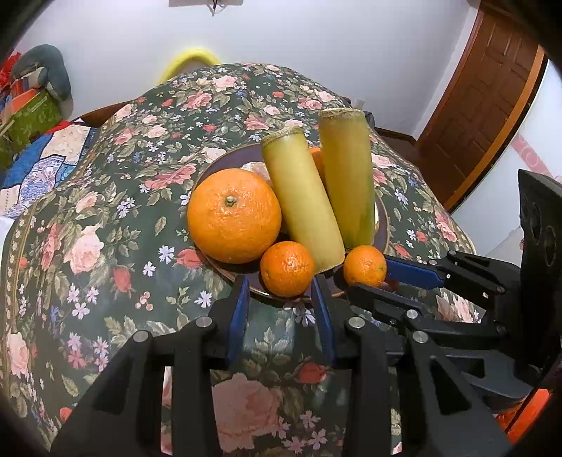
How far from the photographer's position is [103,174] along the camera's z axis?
19.7cm

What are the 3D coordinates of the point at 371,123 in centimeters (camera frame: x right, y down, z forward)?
(64.4, -73.5, 133.1)

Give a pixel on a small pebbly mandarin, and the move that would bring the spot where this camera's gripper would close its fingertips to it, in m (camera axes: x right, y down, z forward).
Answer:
(286, 269), offset (0.003, -0.009, 0.000)

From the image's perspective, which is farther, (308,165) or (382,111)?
(382,111)

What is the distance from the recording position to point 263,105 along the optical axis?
1.317 feet

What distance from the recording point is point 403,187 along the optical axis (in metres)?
0.282

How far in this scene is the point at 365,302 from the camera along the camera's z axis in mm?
128

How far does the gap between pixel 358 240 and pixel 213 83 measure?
0.463m

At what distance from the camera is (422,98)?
4.869 feet

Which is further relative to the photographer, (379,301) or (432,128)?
(432,128)

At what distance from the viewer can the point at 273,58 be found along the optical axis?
41.42 inches

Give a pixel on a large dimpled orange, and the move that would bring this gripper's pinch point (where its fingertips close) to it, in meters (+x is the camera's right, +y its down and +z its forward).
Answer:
(233, 214), offset (-0.029, -0.042, -0.004)

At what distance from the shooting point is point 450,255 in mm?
137

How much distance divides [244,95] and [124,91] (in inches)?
45.99

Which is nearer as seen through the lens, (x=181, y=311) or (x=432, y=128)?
(x=181, y=311)

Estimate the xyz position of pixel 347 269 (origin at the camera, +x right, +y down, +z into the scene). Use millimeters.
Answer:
(46, 29, 144)

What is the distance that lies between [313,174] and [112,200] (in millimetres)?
200

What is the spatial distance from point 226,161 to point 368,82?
5.525ft

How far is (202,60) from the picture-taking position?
0.915 meters
